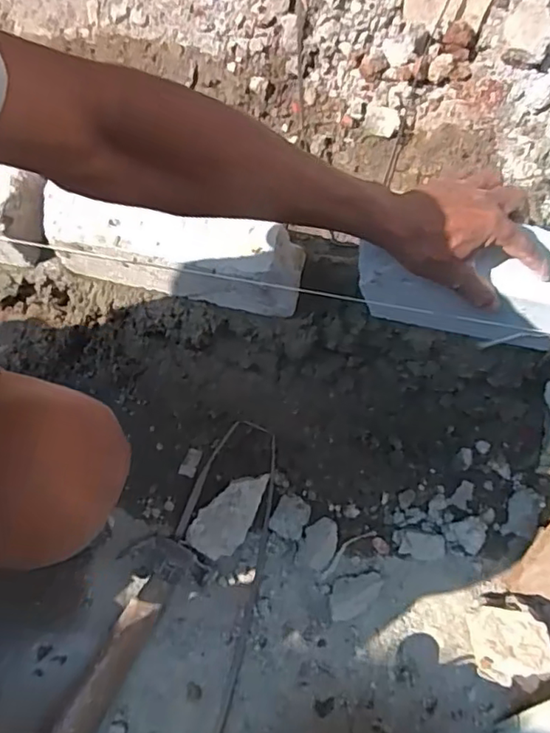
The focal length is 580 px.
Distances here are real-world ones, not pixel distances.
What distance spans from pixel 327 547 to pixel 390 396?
17.6 centimetres

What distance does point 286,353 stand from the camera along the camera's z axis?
0.64 meters

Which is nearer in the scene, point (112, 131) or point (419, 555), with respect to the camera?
point (112, 131)

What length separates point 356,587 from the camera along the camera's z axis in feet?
2.04

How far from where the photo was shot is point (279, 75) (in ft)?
2.48

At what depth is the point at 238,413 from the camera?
66.4 cm

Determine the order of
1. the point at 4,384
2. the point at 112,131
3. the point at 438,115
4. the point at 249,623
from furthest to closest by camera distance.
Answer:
the point at 438,115
the point at 249,623
the point at 4,384
the point at 112,131

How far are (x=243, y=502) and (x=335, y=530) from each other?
4.08 inches

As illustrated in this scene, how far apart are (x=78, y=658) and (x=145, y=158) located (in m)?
0.52

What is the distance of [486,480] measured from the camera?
649 mm

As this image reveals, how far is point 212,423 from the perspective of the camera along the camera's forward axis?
2.195ft

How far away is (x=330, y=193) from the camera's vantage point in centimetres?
39.5

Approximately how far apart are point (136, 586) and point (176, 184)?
449 millimetres

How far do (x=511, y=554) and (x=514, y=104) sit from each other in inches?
21.32

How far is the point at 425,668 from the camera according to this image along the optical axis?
612mm

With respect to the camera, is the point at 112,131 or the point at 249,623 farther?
the point at 249,623

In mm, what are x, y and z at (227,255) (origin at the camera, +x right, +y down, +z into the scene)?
(-45, -106, 550)

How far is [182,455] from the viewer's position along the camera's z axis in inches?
26.21

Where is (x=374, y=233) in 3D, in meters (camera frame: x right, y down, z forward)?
(0.076, -0.101, 0.438)

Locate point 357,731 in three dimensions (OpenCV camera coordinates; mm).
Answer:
(84, 368, 591)

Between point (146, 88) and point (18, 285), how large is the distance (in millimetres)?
402

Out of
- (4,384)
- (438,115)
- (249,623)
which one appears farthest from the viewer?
(438,115)
